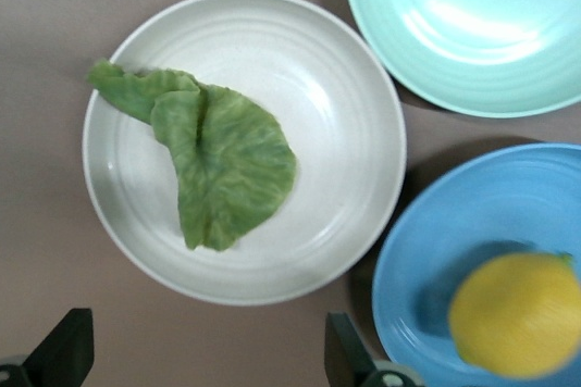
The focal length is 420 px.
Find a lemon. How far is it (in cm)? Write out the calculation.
Position in the image: (516, 315)
Endpoints: (514, 253), (514, 377)
Apparent span = 377 - 253 = 124 px
Real span ≈ 7.3 cm
Depth = focal length · real span / apparent span = 420 · 7.3 / 124 = 24.7 cm
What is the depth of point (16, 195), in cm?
29.9
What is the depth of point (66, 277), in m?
0.314
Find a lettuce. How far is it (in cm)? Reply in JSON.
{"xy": [223, 160], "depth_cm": 27.1}
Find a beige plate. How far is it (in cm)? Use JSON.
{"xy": [342, 127], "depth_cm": 26.9}
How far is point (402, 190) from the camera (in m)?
0.285
